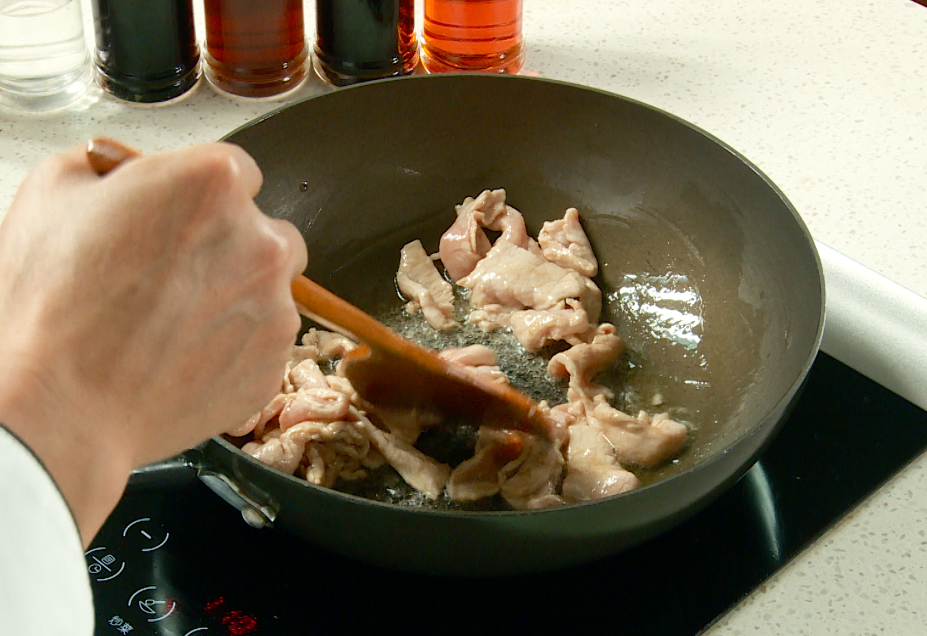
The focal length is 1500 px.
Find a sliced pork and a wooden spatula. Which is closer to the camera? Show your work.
Sliced pork: pixel (526, 282), depth: about 80.7 cm
Wooden spatula: pixel (388, 353), depth: about 69.6 cm
Compare the depths: 69.6 < 80.7
Closer: wooden spatula
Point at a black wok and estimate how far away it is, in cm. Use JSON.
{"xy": [632, 233], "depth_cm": 82.2}
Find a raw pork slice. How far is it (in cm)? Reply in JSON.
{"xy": [425, 287], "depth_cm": 81.3}
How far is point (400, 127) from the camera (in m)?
0.823
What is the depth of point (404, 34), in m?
0.881
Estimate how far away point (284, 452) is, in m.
0.695
